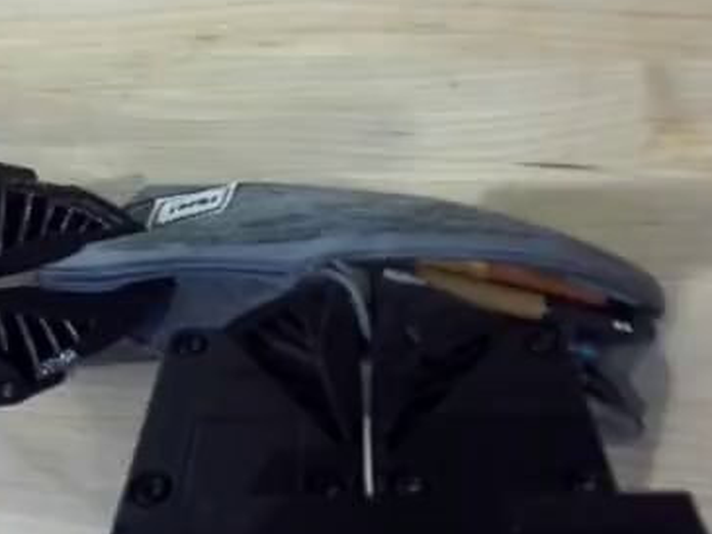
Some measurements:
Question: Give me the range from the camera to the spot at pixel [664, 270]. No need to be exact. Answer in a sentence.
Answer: The range from the camera to the spot at pixel [664, 270] is 292 mm.

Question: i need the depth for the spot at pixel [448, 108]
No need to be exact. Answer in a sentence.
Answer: Looking through the camera, the spot at pixel [448, 108] is about 313 mm away.

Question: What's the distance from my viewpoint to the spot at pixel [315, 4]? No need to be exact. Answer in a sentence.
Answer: Seen from the camera, the spot at pixel [315, 4] lies at a depth of 328 mm.

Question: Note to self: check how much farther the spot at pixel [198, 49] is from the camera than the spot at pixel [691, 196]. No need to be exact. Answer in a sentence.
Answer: Along the viewing axis, the spot at pixel [198, 49] lies beyond the spot at pixel [691, 196] by 51 mm.

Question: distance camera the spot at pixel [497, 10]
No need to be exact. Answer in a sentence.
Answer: From the lens, the spot at pixel [497, 10] is about 309 mm away.

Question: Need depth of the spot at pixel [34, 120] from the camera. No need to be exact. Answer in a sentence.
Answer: The spot at pixel [34, 120] lies at roughly 360 mm from the camera.

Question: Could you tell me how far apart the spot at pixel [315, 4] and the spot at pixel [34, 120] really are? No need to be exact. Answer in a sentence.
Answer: distance from the spot at pixel [315, 4] to the spot at pixel [34, 120] is roughly 155 mm

